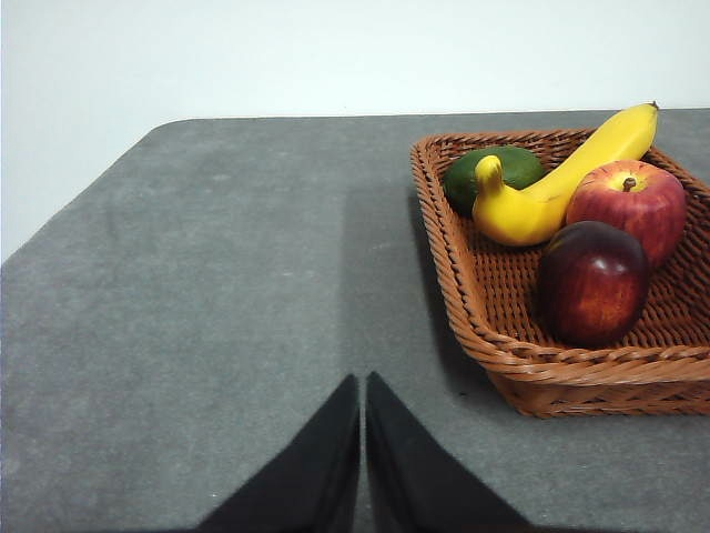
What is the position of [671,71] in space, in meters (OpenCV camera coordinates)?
(0.417, -0.265, 0.683)

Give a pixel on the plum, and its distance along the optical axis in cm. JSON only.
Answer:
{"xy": [594, 283], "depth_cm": 25.9}

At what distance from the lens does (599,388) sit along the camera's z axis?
8.95 inches

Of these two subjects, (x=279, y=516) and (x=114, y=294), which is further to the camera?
(x=114, y=294)

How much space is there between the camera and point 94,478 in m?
0.236

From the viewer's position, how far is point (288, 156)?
584mm

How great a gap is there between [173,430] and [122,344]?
0.083 metres

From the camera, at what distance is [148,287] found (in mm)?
364

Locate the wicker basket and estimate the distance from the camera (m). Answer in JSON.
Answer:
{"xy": [466, 291], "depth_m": 0.247}

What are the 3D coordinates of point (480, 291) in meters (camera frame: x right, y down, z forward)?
(0.078, 0.016, 0.334)

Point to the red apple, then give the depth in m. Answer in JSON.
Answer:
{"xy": [629, 204], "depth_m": 0.306}

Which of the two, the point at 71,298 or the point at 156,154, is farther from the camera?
the point at 156,154

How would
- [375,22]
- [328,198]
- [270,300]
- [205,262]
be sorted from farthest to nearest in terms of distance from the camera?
[375,22] → [328,198] → [205,262] → [270,300]

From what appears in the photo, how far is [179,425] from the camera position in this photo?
0.853 ft

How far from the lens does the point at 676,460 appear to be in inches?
9.38

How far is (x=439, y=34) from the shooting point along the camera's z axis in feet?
2.135

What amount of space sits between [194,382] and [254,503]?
0.753 ft

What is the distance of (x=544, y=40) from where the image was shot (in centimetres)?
65.8

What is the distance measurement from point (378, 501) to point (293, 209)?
38.0cm

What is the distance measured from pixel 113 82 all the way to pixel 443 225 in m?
0.574
